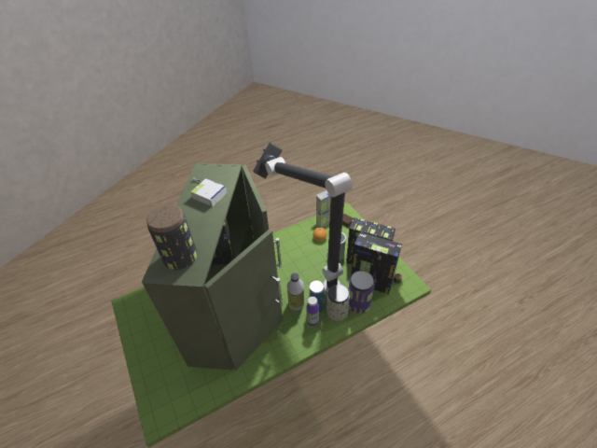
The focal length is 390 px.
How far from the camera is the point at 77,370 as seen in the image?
2.184 meters

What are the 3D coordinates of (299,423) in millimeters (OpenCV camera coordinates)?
(7, 1002, 1953)

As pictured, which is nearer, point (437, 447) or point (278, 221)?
point (437, 447)

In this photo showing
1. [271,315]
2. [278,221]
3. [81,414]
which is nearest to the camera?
[271,315]

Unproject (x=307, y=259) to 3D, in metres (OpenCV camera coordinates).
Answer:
(0.037, 0.145, 1.607)

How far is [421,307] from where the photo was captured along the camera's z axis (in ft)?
7.852

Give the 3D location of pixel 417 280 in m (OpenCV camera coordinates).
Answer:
(0.464, 0.220, 1.514)

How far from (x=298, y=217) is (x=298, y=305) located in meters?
1.600

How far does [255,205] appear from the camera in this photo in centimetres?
123.2

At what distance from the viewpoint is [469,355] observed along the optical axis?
85.50 inches

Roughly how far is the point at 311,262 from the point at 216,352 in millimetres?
550

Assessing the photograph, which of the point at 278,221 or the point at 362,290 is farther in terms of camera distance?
the point at 278,221

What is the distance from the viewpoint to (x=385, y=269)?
1.379 meters

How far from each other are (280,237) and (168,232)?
0.836m

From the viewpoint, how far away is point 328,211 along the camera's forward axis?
1.680 meters

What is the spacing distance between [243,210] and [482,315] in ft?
5.605

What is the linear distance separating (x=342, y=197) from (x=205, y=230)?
0.400m

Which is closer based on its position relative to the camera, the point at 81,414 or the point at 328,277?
the point at 328,277

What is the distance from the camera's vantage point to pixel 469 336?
225.0 centimetres

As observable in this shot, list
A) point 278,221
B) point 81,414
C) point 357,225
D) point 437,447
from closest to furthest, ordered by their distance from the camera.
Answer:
point 357,225
point 437,447
point 81,414
point 278,221

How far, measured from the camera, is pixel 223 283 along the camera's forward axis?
989 mm

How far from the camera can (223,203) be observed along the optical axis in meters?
1.153

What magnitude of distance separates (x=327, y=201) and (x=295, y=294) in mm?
456
